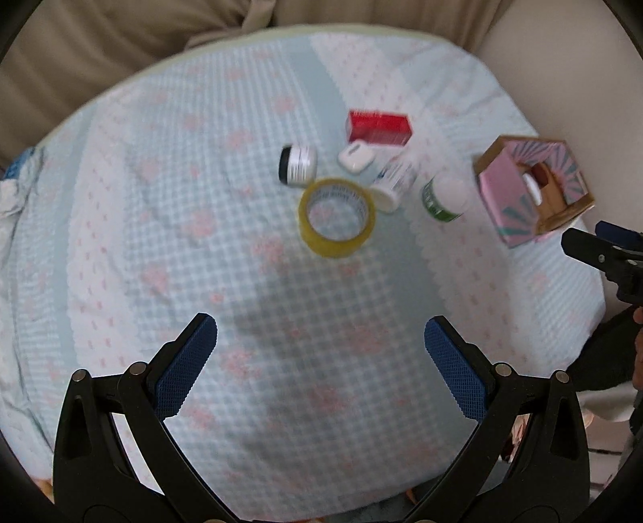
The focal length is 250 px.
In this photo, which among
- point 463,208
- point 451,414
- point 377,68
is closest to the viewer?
point 451,414

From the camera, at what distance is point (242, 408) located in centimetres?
25.5

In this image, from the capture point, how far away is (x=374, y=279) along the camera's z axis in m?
0.323

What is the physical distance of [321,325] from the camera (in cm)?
30.0

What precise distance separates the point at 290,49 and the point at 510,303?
29.02 inches

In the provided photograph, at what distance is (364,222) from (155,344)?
34.2cm

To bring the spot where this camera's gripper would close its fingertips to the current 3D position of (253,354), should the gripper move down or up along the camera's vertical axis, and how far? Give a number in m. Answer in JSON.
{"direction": "down", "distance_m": 0.090}

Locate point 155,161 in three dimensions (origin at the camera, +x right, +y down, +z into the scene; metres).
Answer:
(-0.320, -0.180, 0.364)

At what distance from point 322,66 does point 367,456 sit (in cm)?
74.4

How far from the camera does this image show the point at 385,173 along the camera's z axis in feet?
1.118

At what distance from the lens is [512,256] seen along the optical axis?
342 mm

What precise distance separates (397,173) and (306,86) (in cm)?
29.2

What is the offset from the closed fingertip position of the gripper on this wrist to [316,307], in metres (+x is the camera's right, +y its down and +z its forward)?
(-0.007, 0.032, 0.176)

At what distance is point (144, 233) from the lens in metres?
0.324

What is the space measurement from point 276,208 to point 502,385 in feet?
1.110

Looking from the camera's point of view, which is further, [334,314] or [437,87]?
[437,87]

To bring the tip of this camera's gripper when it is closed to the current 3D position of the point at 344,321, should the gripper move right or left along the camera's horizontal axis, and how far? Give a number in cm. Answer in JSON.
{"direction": "right", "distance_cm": 2.8}

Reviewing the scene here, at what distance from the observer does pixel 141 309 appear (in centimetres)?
28.4

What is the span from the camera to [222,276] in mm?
311

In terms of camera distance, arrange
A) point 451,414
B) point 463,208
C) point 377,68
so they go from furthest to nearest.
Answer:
point 377,68, point 463,208, point 451,414

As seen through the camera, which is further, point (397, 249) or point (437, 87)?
point (437, 87)

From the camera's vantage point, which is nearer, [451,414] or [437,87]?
[451,414]

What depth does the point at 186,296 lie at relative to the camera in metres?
0.298

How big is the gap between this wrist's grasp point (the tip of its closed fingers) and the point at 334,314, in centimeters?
18.1

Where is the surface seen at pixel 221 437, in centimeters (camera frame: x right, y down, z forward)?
(-13.4, 24.3, 23.6)

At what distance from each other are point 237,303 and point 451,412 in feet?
1.106

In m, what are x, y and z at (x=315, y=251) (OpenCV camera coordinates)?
(-0.009, -0.005, 0.326)
